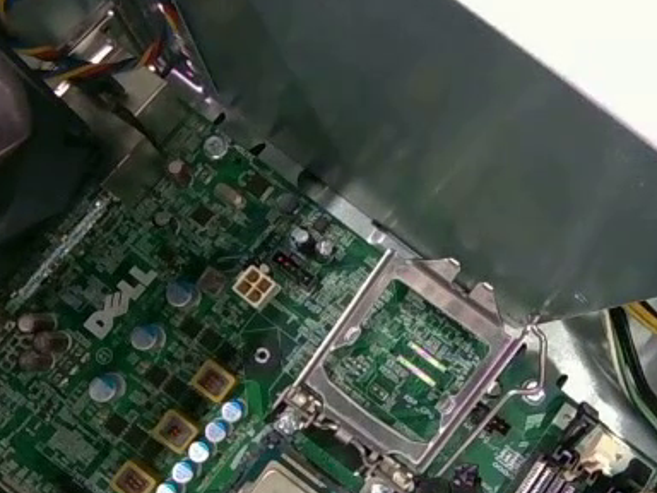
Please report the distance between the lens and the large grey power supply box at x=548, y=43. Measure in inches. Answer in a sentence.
In this image, the depth of the large grey power supply box at x=548, y=43 is roughly 3.4 inches.

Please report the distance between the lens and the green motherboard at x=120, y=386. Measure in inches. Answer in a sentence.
In this image, the depth of the green motherboard at x=120, y=386 is roughly 8.6 inches.

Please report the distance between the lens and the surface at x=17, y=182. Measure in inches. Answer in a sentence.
In this image, the depth of the surface at x=17, y=182 is roughly 6.5 inches.

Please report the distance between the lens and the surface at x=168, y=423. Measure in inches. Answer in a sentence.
In this image, the depth of the surface at x=168, y=423 is roughly 8.3 inches.

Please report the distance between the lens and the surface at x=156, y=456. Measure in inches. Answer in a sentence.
In this image, the depth of the surface at x=156, y=456 is roughly 8.4 inches.

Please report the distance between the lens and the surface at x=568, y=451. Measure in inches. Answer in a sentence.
In this image, the depth of the surface at x=568, y=451 is roughly 7.9 inches.

